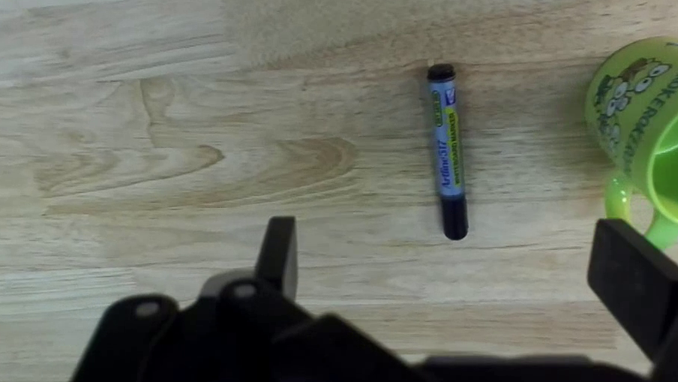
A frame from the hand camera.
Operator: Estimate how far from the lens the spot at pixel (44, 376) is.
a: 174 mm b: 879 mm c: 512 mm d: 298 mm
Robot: c
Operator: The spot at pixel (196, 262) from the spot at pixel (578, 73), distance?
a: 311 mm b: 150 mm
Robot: a
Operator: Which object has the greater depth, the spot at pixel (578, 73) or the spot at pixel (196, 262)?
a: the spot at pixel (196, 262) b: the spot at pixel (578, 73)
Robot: a
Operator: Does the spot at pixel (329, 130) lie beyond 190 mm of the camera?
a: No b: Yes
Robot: b
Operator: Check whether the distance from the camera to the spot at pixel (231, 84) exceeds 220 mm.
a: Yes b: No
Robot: a
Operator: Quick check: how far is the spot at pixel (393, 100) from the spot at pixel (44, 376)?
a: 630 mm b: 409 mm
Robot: b
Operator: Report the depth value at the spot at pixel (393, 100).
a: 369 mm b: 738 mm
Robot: a
